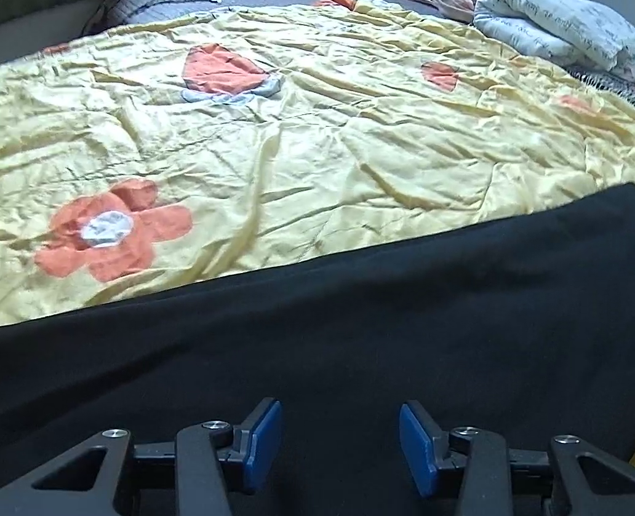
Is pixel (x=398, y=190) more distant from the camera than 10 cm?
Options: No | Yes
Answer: Yes
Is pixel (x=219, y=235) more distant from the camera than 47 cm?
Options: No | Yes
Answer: No
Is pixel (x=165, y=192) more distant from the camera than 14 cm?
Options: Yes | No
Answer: Yes
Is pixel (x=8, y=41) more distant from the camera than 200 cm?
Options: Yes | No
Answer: No
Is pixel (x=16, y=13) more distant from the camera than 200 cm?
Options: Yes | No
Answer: No
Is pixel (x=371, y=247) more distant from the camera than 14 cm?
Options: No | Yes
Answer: Yes
